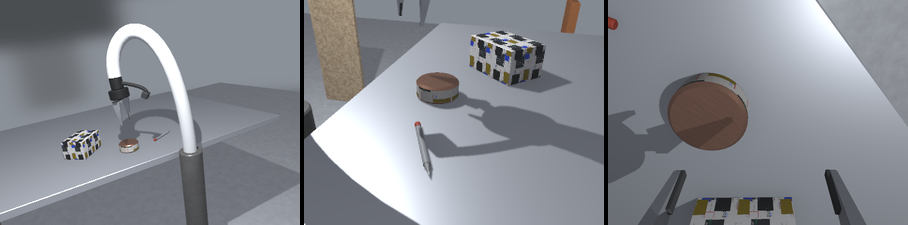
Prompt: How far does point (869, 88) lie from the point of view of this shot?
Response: 25.2 cm

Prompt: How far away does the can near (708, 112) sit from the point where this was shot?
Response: 22.9 cm

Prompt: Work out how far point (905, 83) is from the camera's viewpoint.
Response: 122.1 cm

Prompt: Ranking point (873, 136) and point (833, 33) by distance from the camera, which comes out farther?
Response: point (873, 136)

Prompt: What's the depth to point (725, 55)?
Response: 23.6 cm

